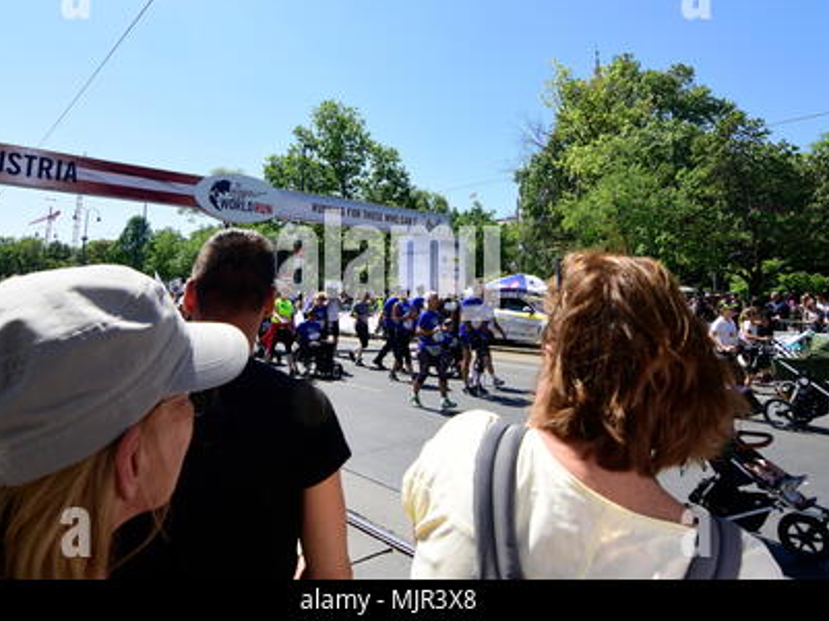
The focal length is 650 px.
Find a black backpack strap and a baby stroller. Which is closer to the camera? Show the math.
Black backpack strap: pixel (497, 501), depth ≈ 133.0 cm
Baby stroller: pixel (765, 497), depth ≈ 357.8 cm
Comparison: 133.0 < 357.8
Closer: black backpack strap
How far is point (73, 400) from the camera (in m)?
1.125
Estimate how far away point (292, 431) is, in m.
1.716
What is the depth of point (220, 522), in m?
1.612
